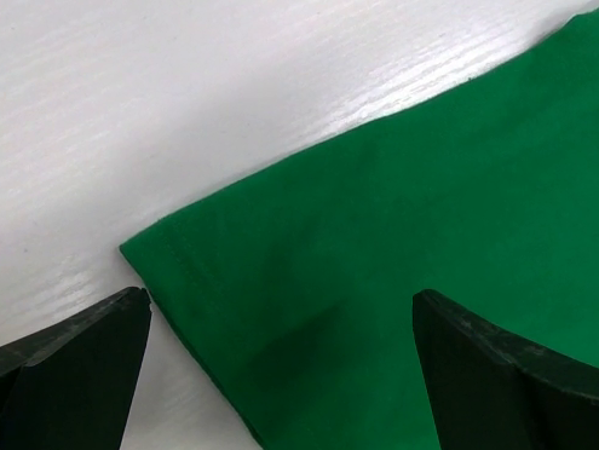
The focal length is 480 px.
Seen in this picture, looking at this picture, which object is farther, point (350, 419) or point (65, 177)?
point (350, 419)

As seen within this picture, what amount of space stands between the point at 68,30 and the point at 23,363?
115mm

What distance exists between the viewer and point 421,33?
0.177 meters

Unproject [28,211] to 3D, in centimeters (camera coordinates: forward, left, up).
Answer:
(15.4, 8.8, 0.4)

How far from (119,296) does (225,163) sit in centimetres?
5.9

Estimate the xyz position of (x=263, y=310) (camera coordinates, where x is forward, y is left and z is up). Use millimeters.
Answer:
(169, 13, -31)

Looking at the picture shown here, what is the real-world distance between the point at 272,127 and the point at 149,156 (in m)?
0.043

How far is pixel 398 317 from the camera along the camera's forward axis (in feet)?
0.586

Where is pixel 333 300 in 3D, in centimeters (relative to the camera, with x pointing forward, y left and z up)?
(17.4, -1.2, -2.8)

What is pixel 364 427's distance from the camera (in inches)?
6.96

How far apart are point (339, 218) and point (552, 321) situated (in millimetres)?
98

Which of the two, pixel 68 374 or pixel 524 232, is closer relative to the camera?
pixel 68 374

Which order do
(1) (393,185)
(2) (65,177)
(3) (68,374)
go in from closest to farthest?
(3) (68,374) → (2) (65,177) → (1) (393,185)

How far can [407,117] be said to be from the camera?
17.6cm

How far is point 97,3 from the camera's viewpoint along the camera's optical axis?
15.6 cm

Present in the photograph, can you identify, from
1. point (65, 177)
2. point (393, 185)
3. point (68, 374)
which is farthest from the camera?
point (393, 185)

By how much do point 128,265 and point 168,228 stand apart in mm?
18

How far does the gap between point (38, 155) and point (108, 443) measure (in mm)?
94

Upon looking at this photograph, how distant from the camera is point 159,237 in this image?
161mm

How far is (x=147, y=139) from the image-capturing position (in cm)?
16.0

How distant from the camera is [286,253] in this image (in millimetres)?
170

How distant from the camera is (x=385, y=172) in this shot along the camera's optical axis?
0.175 metres

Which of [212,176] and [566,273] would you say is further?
[566,273]
